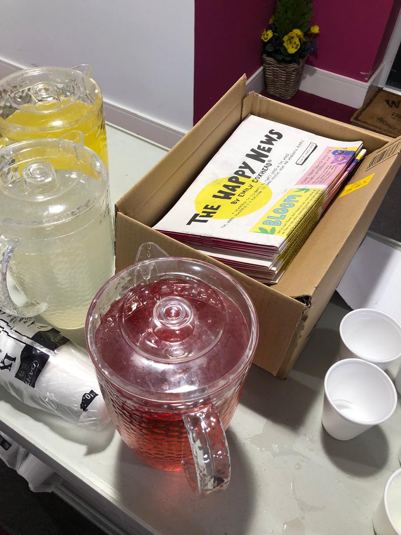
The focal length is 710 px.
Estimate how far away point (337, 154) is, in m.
0.917
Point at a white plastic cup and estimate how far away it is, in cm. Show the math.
Pixel: (356, 398)
Opposite edges: (333, 438), (375, 366)
Apparent size = sqrt((375 - 333)^2 + (438 - 366)^2) = 83 px
Actual size ≈ 9.2 cm
Distance from the camera = focal length * actual size / apparent size = 710 * 9.2 / 83 = 78.7 cm
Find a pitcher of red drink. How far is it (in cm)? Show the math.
Pixel: (173, 361)
Opposite edges: (157, 245), (201, 494)
Apparent size = sqrt((201 - 157)^2 + (494 - 245)^2) = 253 px
Actual size ≈ 24.0 cm
Distance from the camera = focal length * actual size / apparent size = 710 * 24.0 / 253 = 67.4 cm
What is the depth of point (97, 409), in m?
0.756
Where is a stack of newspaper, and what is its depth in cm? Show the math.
Pixel: (261, 197)
Opposite edges: (190, 245), (361, 142)
Apparent size = sqrt((361 - 190)^2 + (245 - 142)^2) = 200 px
Actual size ≈ 24.4 cm
Distance from the camera = focal length * actual size / apparent size = 710 * 24.4 / 200 = 86.6 cm
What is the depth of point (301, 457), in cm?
77.5
